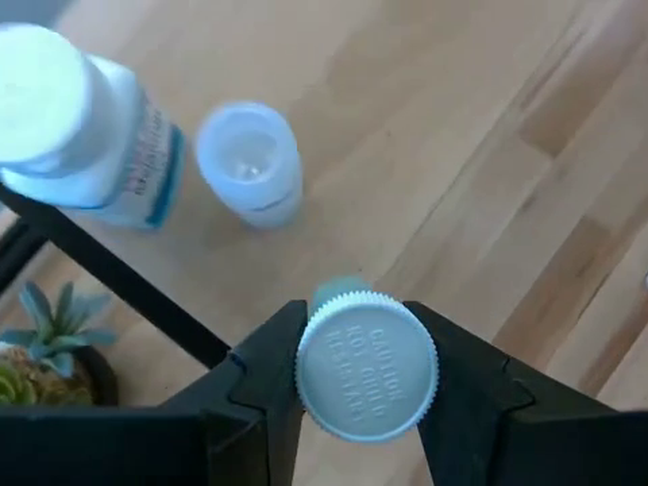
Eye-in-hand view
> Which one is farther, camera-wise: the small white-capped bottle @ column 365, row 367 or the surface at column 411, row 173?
surface at column 411, row 173
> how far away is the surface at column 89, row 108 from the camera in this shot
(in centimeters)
11.8
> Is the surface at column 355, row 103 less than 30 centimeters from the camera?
yes
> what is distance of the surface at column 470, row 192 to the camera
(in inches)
13.6
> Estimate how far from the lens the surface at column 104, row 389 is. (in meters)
0.286
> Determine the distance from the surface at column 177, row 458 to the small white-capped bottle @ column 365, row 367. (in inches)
2.0
